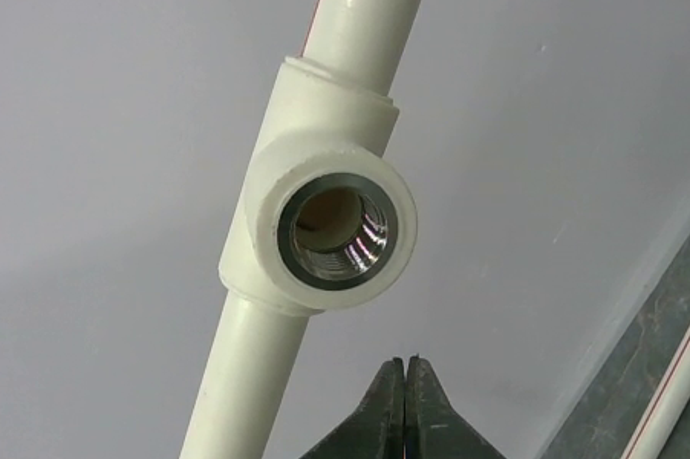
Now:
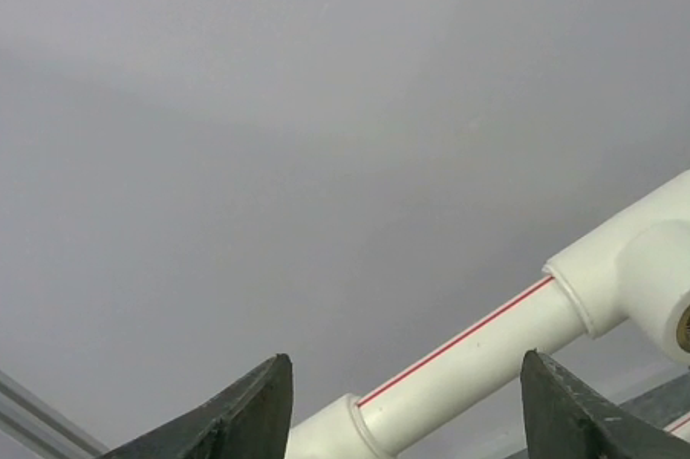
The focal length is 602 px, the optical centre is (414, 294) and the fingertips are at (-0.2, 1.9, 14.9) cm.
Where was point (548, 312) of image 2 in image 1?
[242, 324]
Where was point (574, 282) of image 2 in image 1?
[237, 281]
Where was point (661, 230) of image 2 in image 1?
[262, 165]
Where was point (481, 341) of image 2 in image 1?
[207, 390]
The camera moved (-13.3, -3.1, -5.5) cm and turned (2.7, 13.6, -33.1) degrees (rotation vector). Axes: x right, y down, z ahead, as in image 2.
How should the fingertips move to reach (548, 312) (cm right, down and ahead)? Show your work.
In image 1: (242, 324)
Lens distortion: small
Without the rotation = (242, 324) rotated by (-2.7, -13.6, 33.1) degrees = (86, 203)
Disparity in x = 86 − 548 = -462 px
Pixels from centre = 86 − 414 = -328 px
Depth = (focal length × move right − pixels from centre × move ahead) / disparity = (602 × (-13.3) − (-328) × (-5.5)) / (-462) = (-8006.6 − 1804) / (-462) = -9810.6 / (-462) = 21.2 cm
Right of the camera = (x − centre x) × depth / focal length = (548 − 414) × 21.2 / 602 = 4.7 cm
Down from the camera = (y − centre y) × depth / focal length = (312 − 294) × 21.2 / 602 = 0.6 cm
From the fingertips = (right, down, depth) − fingertips = (4.7, 0.6, 21.2) − (-0.2, 1.9, 14.9) = (4.9, -1.3, 6.3) cm
Between the fingers? no
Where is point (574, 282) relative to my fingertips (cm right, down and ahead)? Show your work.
In image 1: (237, 281)
Lens distortion: small
Without the rotation = (237, 281) rotated by (-2.7, -13.6, 33.1) degrees = (109, 161)
Disparity in x = 109 − 574 = -465 px
Pixels from centre = 109 − 414 = -305 px
Depth = (focal length × move right − pixels from centre × move ahead) / disparity = (602 × (-13.3) − (-305) × (-5.5)) / (-465) = (-8006.6 − 1677.5) / (-465) = -9684.1 / (-465) = 20.8 cm
Right of the camera = (x − centre x) × depth / focal length = (574 − 414) × 20.8 / 602 = 5.5 cm
Down from the camera = (y − centre y) × depth / focal length = (282 − 294) × 20.8 / 602 = -0.4 cm
From the fingertips = (right, down, depth) − fingertips = (5.5, -0.4, 20.8) − (-0.2, 1.9, 14.9) = (5.7, -2.3, 5.9) cm
Between the fingers? no
